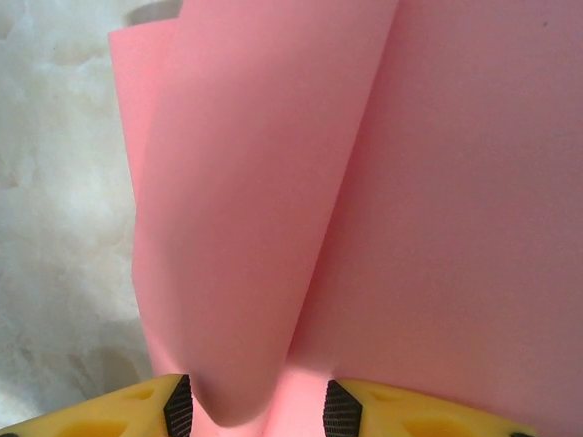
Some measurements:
**Question:** Up or down relative to the camera picture to get the arm pointing at the paper at (x=273, y=200)? Write null for anything that's not in the picture.
**Answer:** Needs to go up.

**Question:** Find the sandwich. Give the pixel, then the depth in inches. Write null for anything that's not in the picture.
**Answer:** null

